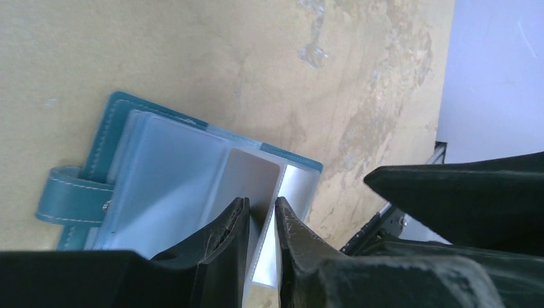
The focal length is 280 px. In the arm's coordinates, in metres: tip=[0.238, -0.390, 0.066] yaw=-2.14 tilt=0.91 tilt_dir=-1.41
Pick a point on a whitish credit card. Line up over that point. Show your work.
Whitish credit card: pixel (255, 176)
Where the gripper would land: (223, 184)
Gap right in the picture ≈ 0.001 m
Gap up in the picture ≈ 0.014 m
Picture right, in the arm's axes = (cos(yaw), sin(yaw)) = (cos(-2.14), sin(-2.14)) = (-0.539, -0.842)
Picture up, in the arm's axes = (-sin(yaw), cos(yaw)) = (0.842, -0.539)
Move = gap right × picture right + gap up × picture up = 0.001 × (-0.539, -0.842) + 0.014 × (0.842, -0.539) = (0.011, -0.008) m
New position = tip + move = (0.238, -0.390) + (0.011, -0.008) = (0.249, -0.398) m
Distance to move = √(0.011² + (-0.008)²) = 0.014 m
Lined up to begin with (within 0.02 m)? 0.014 < 0.02, so yes
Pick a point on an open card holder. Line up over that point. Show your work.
Open card holder: pixel (160, 174)
Where the gripper would land: (223, 184)
Gap right in the picture ≈ -0.034 m
Gap up in the picture ≈ 0.013 m
Picture right, in the arm's axes = (cos(yaw), sin(yaw)) = (cos(-2.14), sin(-2.14)) = (-0.539, -0.842)
Picture up, in the arm's axes = (-sin(yaw), cos(yaw)) = (0.842, -0.539)
Move = gap right × picture right + gap up × picture up = -0.034 × (-0.539, -0.842) + 0.013 × (0.842, -0.539) = (0.029, 0.022) m
New position = tip + move = (0.238, -0.390) + (0.029, 0.022) = (0.267, -0.368) m
Distance to move = √(0.029² + 0.022²) = 0.036 m
Lined up to begin with (within 0.02 m)? 0.036 ≥ 0.02, so no
